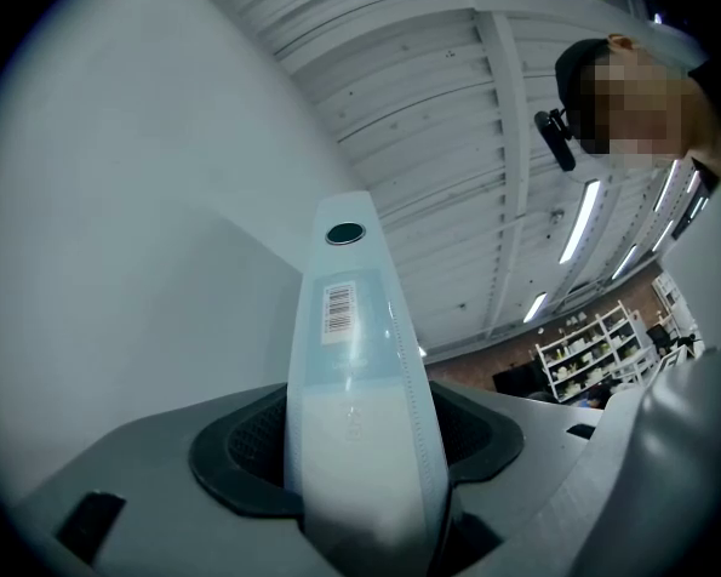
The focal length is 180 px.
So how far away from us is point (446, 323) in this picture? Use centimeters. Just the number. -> 349.1
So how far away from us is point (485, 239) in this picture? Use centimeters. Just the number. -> 186.7
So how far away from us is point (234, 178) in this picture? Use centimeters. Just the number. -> 17.0
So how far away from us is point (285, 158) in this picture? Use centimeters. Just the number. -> 30.4
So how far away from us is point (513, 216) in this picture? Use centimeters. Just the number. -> 148.6
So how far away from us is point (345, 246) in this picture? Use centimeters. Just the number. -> 11.4
